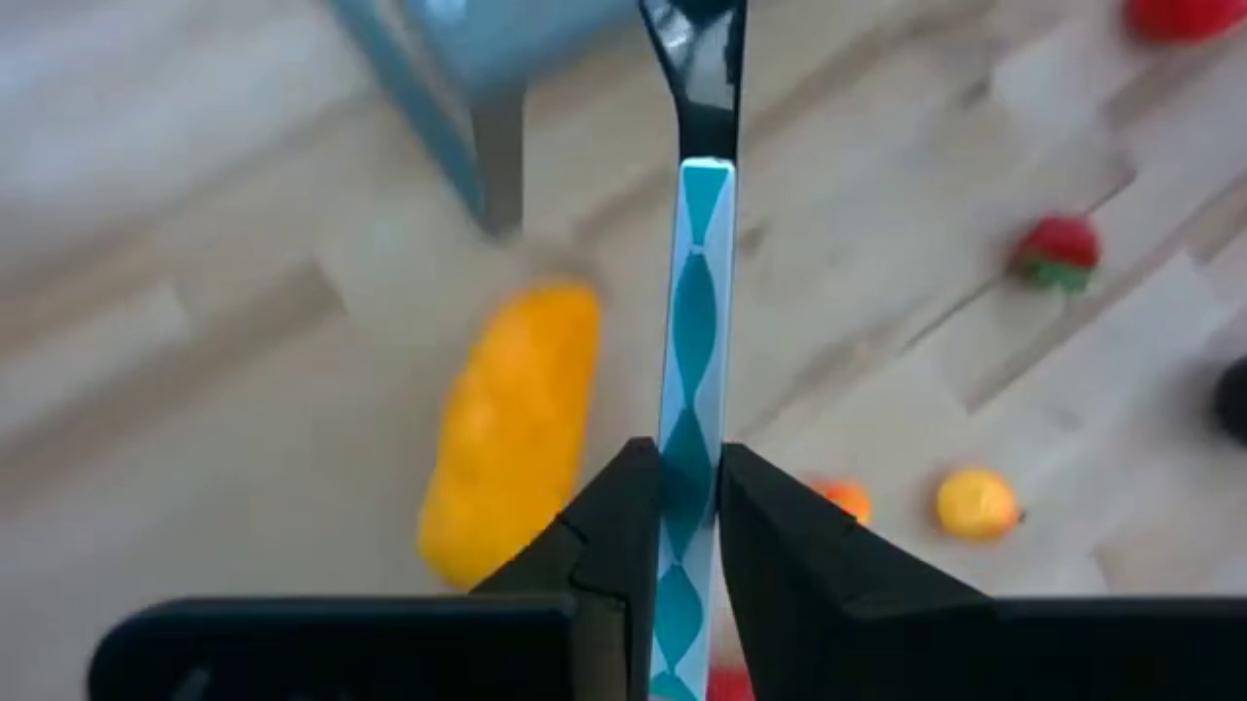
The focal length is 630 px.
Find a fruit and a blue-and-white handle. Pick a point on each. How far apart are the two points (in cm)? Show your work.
Fruit: at (517, 405), depth ~ 21.7 cm
Blue-and-white handle: at (698, 304), depth ~ 10.1 cm
Gap in the image plane ~ 5.6 cm
Depth gap = 21.7 - 10.1 = 11.6 cm
Distance = sqrt(gap in the image plane**2 + depth gap**2) = sqrt(5.6**2 + 11.6**2) = 12.9 cm
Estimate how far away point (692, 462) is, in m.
0.101
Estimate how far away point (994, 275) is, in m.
0.303
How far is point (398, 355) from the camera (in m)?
0.256
